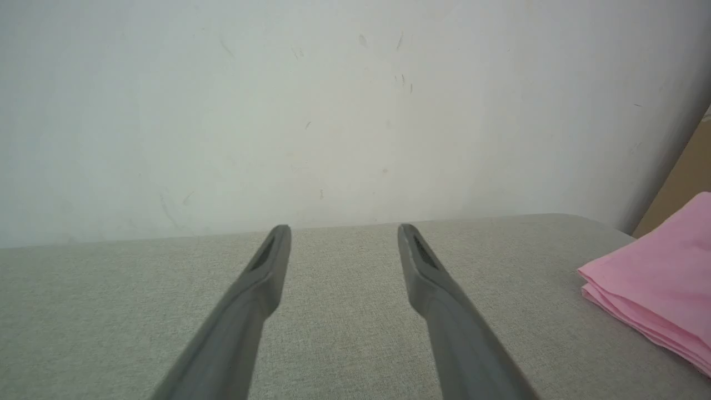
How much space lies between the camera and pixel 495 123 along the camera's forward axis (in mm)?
543

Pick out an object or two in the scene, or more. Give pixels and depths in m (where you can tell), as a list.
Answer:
- white wall (334,111): 0.453 m
- garment (661,283)

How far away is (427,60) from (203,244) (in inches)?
17.24

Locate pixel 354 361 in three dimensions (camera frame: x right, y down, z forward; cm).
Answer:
(0.2, 11.9, 19.3)

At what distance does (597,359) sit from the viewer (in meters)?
0.209

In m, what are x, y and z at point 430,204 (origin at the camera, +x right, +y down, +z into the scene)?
(0.172, 0.023, 0.589)

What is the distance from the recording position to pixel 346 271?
0.288 m

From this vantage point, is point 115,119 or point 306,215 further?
point 306,215

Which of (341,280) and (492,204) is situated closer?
(341,280)

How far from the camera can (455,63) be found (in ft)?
1.542

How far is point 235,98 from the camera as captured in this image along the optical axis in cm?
40.7

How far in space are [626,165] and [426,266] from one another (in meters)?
0.981

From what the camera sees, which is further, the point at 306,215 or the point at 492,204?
the point at 492,204

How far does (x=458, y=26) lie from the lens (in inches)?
17.51

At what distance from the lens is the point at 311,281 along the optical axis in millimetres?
270

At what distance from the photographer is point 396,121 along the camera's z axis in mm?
489

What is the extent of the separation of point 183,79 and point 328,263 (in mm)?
327

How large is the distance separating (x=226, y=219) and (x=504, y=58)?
1.903ft
